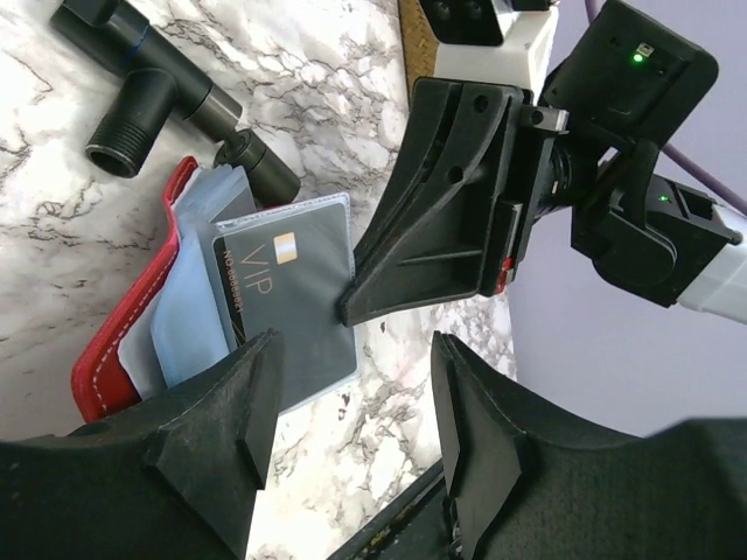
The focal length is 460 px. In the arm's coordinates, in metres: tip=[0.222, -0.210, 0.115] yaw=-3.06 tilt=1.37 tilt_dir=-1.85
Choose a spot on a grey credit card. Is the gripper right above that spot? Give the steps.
Grey credit card: at (286, 268)
Spot straight below the gripper: (153, 362)
Error right in the image ≈ 0.001 m
Error up in the image ≈ 0.032 m
Image right, in the arm's axes = (cos(yaw), sin(yaw)) = (cos(-3.06), sin(-3.06)) = (-0.997, -0.082)
Image up, in the arm's axes = (-sin(yaw), cos(yaw)) = (0.082, -0.997)
Move = error right * image right + error up * image up = 0.001 * (-0.997, -0.082) + 0.032 * (0.082, -0.997) = (0.002, -0.032) m
New position = tip + move = (0.222, -0.210) + (0.002, -0.032) = (0.224, -0.242) m
Distance to move = sqrt(0.002^2 + (-0.032)^2) = 0.032 m
Lined up (within 0.02 m)? 0.032 >= 0.02, so no
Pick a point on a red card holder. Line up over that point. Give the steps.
Red card holder: at (105, 391)
Spot straight below the gripper: (153, 362)
Error right in the image ≈ -0.068 m
Error up in the image ≈ -0.019 m
Image right, in the arm's axes = (cos(yaw), sin(yaw)) = (cos(-3.06), sin(-3.06)) = (-0.997, -0.082)
Image up, in the arm's axes = (-sin(yaw), cos(yaw)) = (0.082, -0.997)
Move = error right * image right + error up * image up = -0.068 * (-0.997, -0.082) + (-0.019) * (0.082, -0.997) = (0.066, 0.025) m
New position = tip + move = (0.222, -0.210) + (0.066, 0.025) = (0.288, -0.185) m
Distance to move = sqrt(0.066^2 + 0.025^2) = 0.071 m
Lined up already (within 0.02 m)? 0.071 >= 0.02, so no
